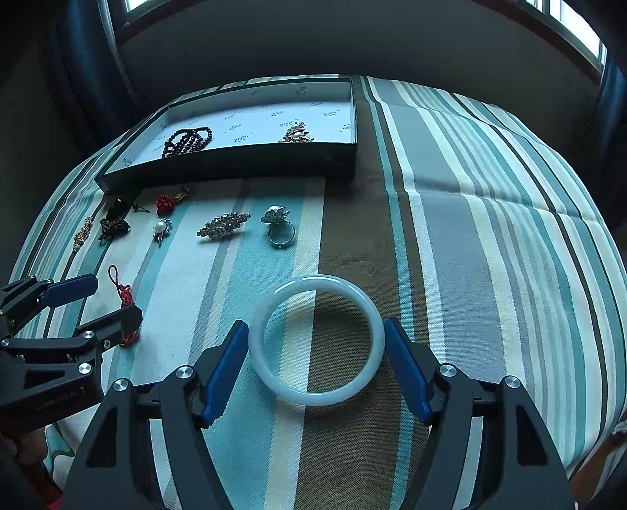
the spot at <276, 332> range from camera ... 0.133 m.
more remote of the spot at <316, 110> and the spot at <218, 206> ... The spot at <316, 110>.
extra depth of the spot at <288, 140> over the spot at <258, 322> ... 0.093 m.
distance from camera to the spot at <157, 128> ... 0.300 m.
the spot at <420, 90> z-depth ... 0.385 m.
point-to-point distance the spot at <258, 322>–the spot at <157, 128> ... 0.404 m.
